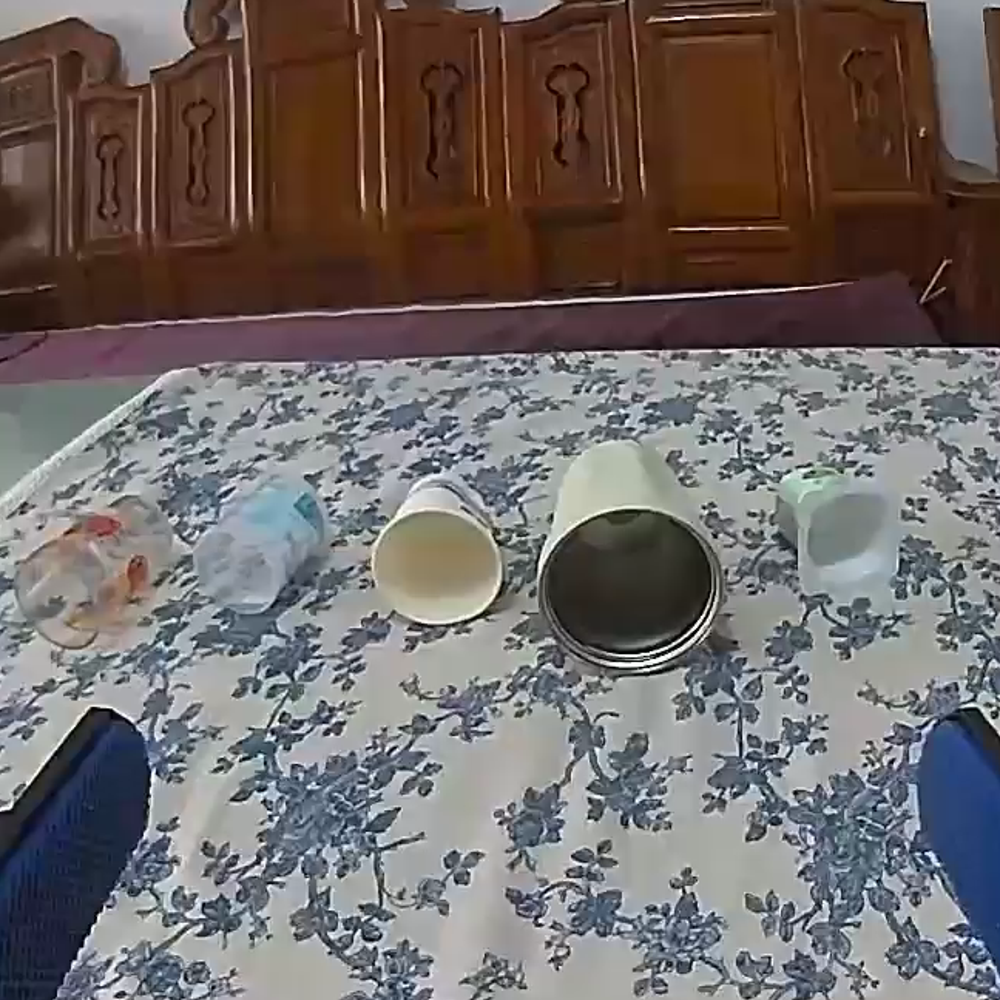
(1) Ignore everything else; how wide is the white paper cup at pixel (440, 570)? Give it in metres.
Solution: 0.072 meters
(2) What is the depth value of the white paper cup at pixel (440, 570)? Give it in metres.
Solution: 0.525 meters
